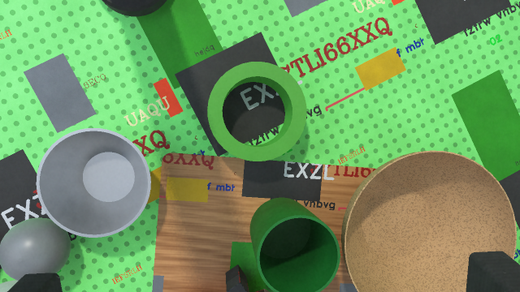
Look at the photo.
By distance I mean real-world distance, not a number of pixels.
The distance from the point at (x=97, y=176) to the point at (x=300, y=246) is 25.3 cm.
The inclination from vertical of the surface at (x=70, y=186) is 28 deg.
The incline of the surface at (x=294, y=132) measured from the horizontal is 0 deg.
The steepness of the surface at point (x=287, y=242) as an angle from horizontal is 0 deg.
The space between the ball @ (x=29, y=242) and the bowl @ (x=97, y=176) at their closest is 1.4 cm.
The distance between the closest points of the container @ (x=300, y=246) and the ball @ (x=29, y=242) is 19.6 cm.
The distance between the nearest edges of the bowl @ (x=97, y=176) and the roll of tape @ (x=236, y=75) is 7.4 cm.
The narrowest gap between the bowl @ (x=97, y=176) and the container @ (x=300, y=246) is 11.6 cm.
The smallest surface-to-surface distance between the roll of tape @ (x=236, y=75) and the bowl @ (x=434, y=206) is 8.1 cm.
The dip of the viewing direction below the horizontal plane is 84 deg.
